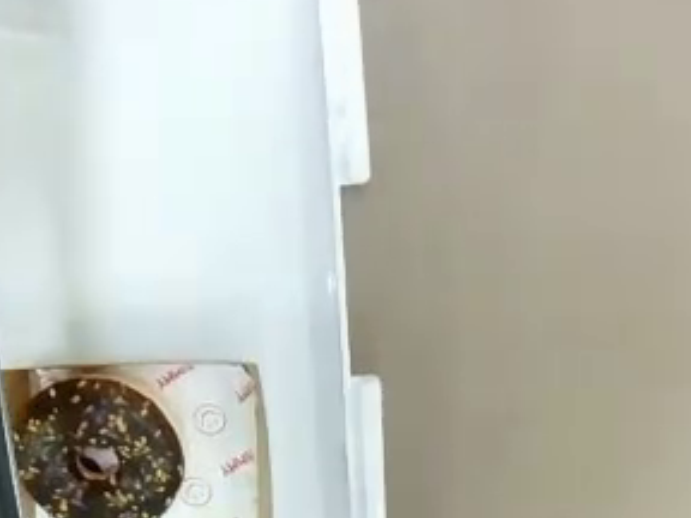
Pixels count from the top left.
The 3D distance between the surface at (x=488, y=109) and the surface at (x=685, y=125) comes to 4.4 inches.
The camera is separated from the surface at (x=488, y=109) by 17.5 inches.
The camera is separated from the surface at (x=632, y=171) by 17.9 inches.
